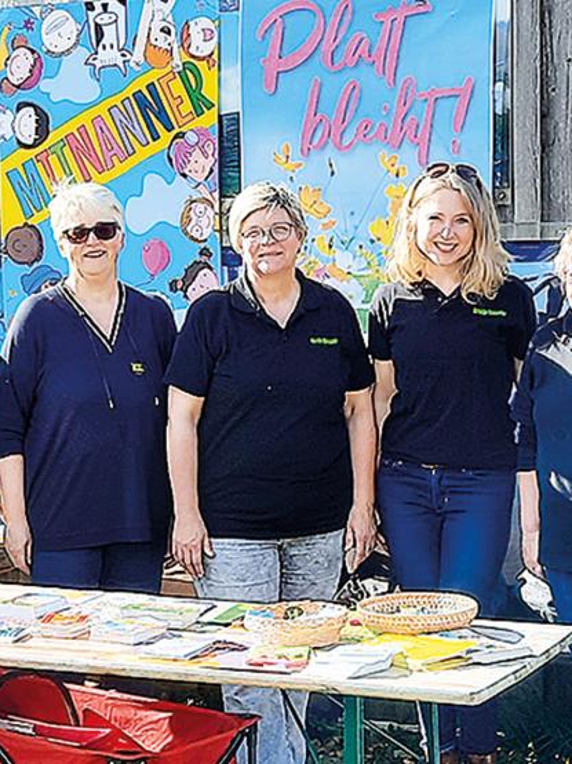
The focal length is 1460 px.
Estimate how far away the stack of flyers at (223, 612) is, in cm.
320.7
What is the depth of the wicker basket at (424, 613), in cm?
308.4
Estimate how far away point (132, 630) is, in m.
3.051
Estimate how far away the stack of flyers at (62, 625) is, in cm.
310.0
